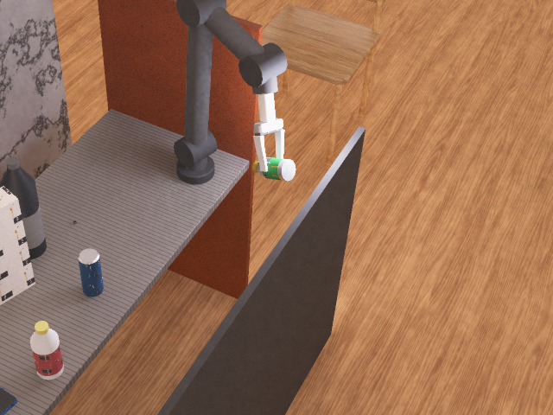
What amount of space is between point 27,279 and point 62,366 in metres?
0.283

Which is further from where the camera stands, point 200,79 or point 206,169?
point 206,169

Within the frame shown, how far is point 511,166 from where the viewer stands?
373.0 centimetres

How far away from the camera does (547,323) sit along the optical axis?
3114 millimetres

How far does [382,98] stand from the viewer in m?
4.022

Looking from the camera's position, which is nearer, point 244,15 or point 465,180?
point 465,180

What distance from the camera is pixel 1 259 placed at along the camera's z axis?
82.63 inches

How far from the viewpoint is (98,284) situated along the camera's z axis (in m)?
2.193

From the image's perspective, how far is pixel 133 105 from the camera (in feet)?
8.934

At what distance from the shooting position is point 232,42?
7.146 ft

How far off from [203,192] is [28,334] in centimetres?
66.7

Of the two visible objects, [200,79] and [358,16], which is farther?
[358,16]

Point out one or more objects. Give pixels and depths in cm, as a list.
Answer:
- bottle (28, 205): 217.4 cm

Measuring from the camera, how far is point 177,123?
2.680m

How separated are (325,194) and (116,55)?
84.2 cm

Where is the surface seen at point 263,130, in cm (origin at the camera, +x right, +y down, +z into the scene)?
(-3.5, -20.0, 223.9)

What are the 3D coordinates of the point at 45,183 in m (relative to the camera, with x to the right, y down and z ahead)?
(-0.672, -0.069, 2.514)

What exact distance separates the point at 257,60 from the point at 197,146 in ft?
1.289
